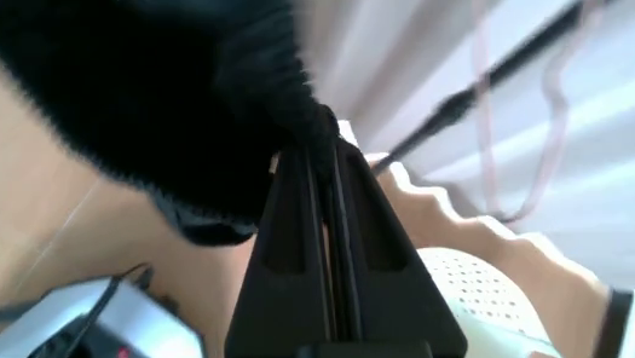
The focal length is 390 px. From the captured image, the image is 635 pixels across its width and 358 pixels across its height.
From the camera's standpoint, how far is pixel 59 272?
3.355ft

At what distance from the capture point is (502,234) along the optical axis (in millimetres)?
1392

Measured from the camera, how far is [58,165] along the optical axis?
110.3cm

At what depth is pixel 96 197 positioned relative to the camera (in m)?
1.103

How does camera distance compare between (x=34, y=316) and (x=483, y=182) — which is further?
(x=483, y=182)

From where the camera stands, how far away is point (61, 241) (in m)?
1.046

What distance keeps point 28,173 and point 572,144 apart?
1.411m

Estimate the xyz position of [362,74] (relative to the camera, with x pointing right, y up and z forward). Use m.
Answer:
(0.117, 0.276, 1.026)

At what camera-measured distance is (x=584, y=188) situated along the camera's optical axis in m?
0.995

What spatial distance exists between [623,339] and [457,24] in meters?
1.181

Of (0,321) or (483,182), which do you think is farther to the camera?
(483,182)

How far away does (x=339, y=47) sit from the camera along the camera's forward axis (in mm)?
965

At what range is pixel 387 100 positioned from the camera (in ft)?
3.459

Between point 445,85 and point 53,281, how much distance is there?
3.686 feet

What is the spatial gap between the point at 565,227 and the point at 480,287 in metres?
0.329

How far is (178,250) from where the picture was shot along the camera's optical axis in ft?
3.674

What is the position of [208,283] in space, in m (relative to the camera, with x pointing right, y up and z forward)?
(-0.314, -0.302, 1.115)

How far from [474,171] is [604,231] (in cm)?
37.6

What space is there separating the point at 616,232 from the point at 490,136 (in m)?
0.469

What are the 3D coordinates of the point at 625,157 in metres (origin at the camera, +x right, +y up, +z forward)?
(0.631, 0.044, 0.831)
